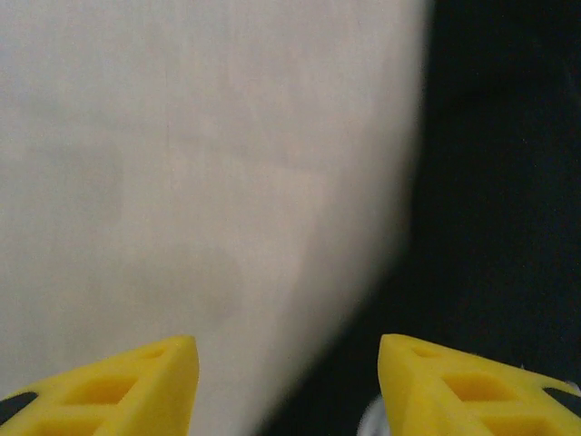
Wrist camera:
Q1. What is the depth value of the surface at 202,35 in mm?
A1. roughly 105 mm

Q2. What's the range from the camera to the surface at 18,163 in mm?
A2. roughly 85 mm

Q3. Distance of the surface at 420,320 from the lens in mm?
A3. roughly 148 mm

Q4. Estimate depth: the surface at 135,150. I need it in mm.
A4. roughly 98 mm

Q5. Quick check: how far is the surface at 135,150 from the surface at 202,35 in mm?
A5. roughly 40 mm

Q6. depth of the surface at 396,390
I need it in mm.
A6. roughly 81 mm

